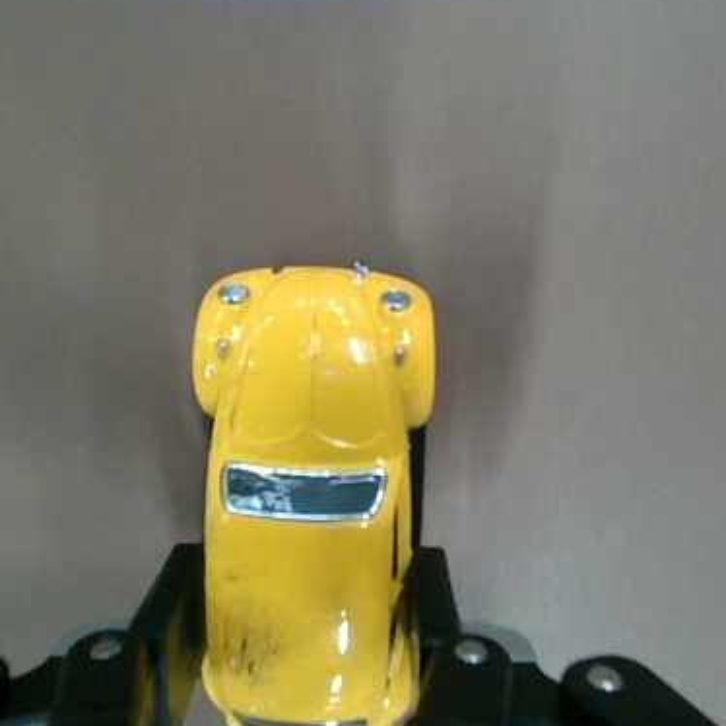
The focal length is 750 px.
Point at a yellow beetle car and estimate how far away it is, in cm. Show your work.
Pixel: (311, 356)
Edges: (207, 518), (411, 512)
Span in the image = sqrt((411 - 207)^2 + (518 - 512)^2) = 204 px
Actual span ≈ 3.7 cm
Distance from the camera = focal length * actual span / span in the image = 750 * 3.7 / 204 = 13.6 cm
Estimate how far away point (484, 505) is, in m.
0.16
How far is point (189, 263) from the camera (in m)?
0.15
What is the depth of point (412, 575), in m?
0.14
